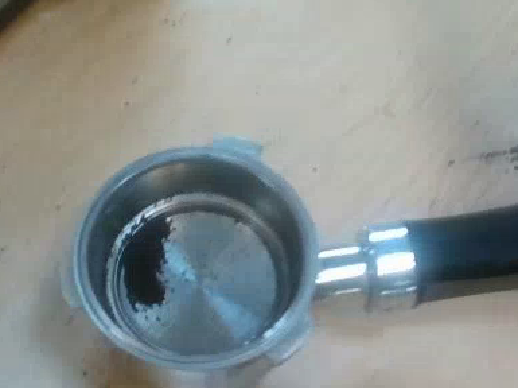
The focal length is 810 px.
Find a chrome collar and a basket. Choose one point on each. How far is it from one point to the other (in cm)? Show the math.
Chrome collar: pixel (386, 267), depth: about 23.6 cm
Basket: pixel (190, 175), depth: about 22.0 cm
Offset across the image: about 6.0 cm
Depth offset = 23.6 - 22.0 = 1.6 cm
Distance = sqrt(offset across the image^2 + depth offset^2) = sqrt(6.0^2 + 1.6^2) = 6.2 cm
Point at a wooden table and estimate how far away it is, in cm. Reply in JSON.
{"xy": [407, 81], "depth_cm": 30.5}
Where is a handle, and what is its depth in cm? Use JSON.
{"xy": [514, 241], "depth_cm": 23.9}
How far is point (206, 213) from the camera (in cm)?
23.1
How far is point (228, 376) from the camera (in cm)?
21.0
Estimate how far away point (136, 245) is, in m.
0.221
